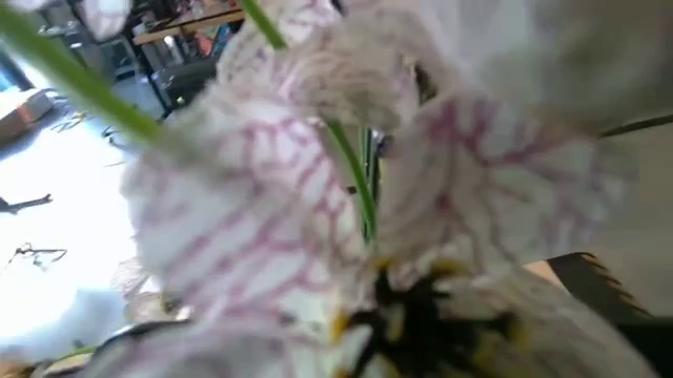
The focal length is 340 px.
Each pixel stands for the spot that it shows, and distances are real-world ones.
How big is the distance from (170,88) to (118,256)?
1.393m

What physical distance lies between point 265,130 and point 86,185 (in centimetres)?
339.7

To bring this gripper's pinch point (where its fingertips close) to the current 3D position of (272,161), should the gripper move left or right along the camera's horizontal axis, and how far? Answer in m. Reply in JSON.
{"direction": "left", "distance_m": 0.025}

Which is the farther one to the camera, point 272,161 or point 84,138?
point 84,138

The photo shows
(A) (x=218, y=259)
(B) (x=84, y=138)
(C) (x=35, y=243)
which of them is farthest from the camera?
(B) (x=84, y=138)

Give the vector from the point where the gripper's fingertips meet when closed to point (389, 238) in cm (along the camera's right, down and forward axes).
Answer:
(0.1, -0.6, -2.5)

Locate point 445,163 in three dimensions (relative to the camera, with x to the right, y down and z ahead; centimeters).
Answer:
(2.4, -0.6, 7.8)

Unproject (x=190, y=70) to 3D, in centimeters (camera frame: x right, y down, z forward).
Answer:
(-122.6, -96.1, 273.5)

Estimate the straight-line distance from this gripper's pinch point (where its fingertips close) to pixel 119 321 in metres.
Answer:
1.965

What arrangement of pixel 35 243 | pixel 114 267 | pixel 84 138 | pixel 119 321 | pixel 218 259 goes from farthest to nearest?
pixel 84 138
pixel 35 243
pixel 114 267
pixel 119 321
pixel 218 259

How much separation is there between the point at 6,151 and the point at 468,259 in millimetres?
5058

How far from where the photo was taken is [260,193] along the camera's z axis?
70mm

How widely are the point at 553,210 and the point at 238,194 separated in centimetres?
6.9

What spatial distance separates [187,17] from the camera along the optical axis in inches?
104.49

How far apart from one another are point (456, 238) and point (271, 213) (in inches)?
1.72

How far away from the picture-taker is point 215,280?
0.070 metres

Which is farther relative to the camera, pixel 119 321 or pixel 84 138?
pixel 84 138

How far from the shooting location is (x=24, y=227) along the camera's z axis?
96.44 inches

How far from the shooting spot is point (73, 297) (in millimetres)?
1820

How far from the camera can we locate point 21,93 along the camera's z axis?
13.563 feet

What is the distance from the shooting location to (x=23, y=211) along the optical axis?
2626 mm

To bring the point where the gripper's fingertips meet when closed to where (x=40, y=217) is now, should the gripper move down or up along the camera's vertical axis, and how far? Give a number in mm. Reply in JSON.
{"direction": "down", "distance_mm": 190}

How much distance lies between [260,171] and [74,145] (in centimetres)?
436.3

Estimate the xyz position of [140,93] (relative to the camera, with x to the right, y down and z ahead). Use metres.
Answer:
(-2.235, -1.061, 3.735)

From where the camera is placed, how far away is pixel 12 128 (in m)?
3.837

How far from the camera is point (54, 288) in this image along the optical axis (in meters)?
1.911

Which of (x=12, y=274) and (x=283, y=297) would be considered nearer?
(x=283, y=297)
